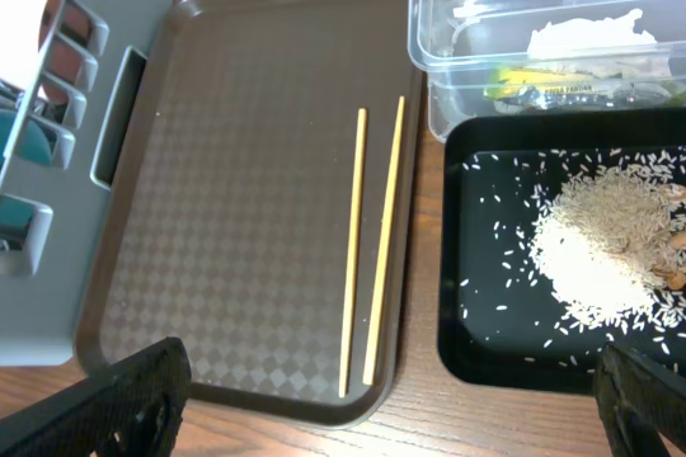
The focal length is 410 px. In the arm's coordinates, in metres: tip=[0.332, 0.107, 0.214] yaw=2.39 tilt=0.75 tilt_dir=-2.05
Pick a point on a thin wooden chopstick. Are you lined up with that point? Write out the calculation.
Thin wooden chopstick: at (377, 309)
Where the gripper would land if lowered straight down: (461, 359)
Gap right in the picture: about -0.062 m
Gap up in the picture: about 0.037 m
Picture right, in the arm's axes = (cos(yaw), sin(yaw)) = (cos(2.39), sin(2.39)) = (-0.731, 0.683)
Picture up, in the arm's axes = (-sin(yaw), cos(yaw)) = (-0.683, -0.731)
Move = gap right * picture right + gap up * picture up = -0.062 * (-0.731, 0.683) + 0.037 * (-0.683, -0.731) = (0.020, -0.069) m
Goal = tip + move = (0.332, 0.107) + (0.020, -0.069) = (0.352, 0.038) m
Distance to move = sqrt(0.020^2 + (-0.069)^2) = 0.072 m
Lined up (within 0.02 m)? 0.072 >= 0.02, so no
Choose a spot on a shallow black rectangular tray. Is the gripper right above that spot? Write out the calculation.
Shallow black rectangular tray: at (487, 340)
Where the gripper would land if lowered straight down: (461, 359)
Gap right in the picture: about 0.019 m
Gap up in the picture: about 0.014 m
Picture right, in the arm's axes = (cos(yaw), sin(yaw)) = (cos(2.39), sin(2.39)) = (-0.731, 0.683)
Picture up, in the arm's axes = (-sin(yaw), cos(yaw)) = (-0.683, -0.731)
Move = gap right * picture right + gap up * picture up = 0.019 * (-0.731, 0.683) + 0.014 * (-0.683, -0.731) = (-0.023, 0.003) m
Goal = tip + move = (0.332, 0.107) + (-0.023, 0.003) = (0.309, 0.110) m
Distance to move = sqrt((-0.023)^2 + 0.003^2) = 0.023 m
Lined up (within 0.02 m)? 0.023 >= 0.02, so no
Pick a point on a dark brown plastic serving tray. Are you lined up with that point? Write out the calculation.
Dark brown plastic serving tray: at (219, 273)
Where the gripper would land if lowered straight down: (461, 359)
Gap right in the picture: about -0.209 m
Gap up in the picture: about 0.070 m
Picture right, in the arm's axes = (cos(yaw), sin(yaw)) = (cos(2.39), sin(2.39)) = (-0.731, 0.683)
Picture up, in the arm's axes = (-sin(yaw), cos(yaw)) = (-0.683, -0.731)
Move = gap right * picture right + gap up * picture up = -0.209 * (-0.731, 0.683) + 0.070 * (-0.683, -0.731) = (0.105, -0.194) m
Goal = tip + move = (0.332, 0.107) + (0.105, -0.194) = (0.437, -0.087) m
Distance to move = sqrt(0.105^2 + (-0.194)^2) = 0.221 m
Lined up (within 0.02 m)? 0.221 >= 0.02, so no
